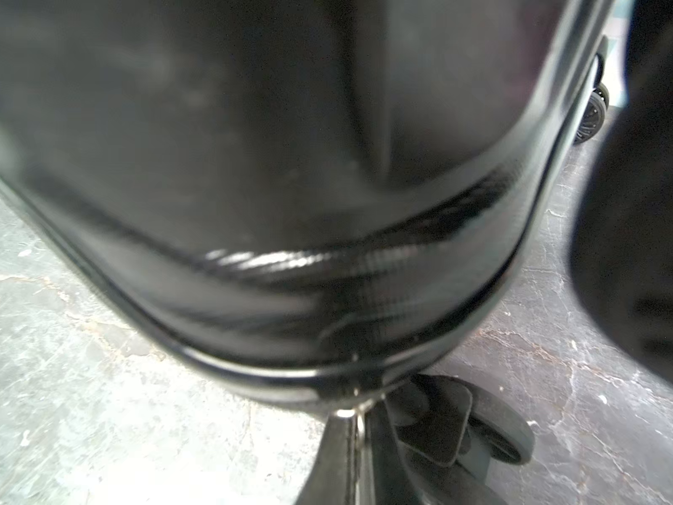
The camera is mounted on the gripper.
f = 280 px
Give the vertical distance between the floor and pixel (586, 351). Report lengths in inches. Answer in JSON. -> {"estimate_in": 0.0}
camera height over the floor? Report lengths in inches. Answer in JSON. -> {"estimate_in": 7.3}
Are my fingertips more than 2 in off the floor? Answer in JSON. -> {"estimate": true}
